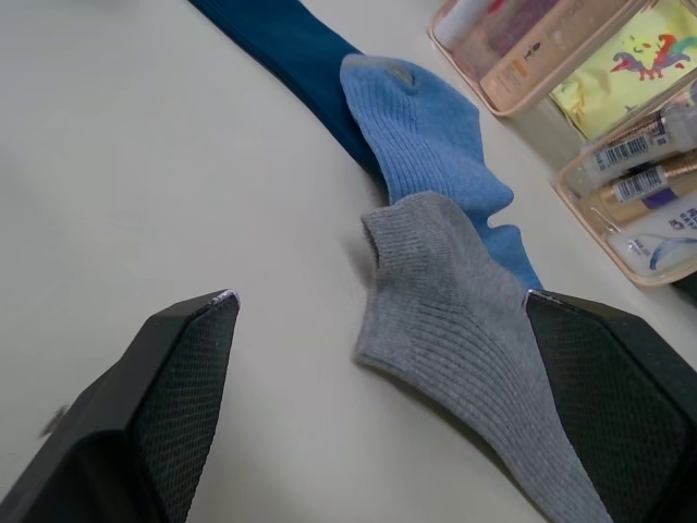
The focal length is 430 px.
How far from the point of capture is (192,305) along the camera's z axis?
8.5 centimetres

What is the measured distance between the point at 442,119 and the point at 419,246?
10.7 cm

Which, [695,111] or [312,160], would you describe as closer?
[312,160]

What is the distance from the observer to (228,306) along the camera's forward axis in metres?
0.098

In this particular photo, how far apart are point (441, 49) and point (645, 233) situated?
0.727 feet

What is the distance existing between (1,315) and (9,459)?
0.108 ft

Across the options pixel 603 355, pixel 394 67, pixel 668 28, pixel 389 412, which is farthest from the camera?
pixel 668 28

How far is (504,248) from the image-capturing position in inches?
8.67

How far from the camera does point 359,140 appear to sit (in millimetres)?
215

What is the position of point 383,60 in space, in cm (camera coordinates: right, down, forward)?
(2.0, -11.1, 23.7)

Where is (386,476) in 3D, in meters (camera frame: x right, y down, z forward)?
(0.011, 0.066, 0.129)

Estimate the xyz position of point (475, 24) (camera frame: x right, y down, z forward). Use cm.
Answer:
(10.5, -19.5, 34.9)

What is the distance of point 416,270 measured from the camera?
166mm

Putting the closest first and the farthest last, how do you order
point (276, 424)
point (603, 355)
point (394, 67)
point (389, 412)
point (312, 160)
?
point (603, 355)
point (276, 424)
point (389, 412)
point (312, 160)
point (394, 67)

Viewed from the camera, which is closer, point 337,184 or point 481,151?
point 337,184

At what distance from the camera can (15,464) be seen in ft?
0.282

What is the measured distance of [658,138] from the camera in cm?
28.7

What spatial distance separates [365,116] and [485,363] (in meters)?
0.132

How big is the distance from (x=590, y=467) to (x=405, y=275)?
3.78 inches

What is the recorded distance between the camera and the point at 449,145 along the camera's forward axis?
0.765 feet

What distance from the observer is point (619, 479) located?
0.224 feet

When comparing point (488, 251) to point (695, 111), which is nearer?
point (488, 251)
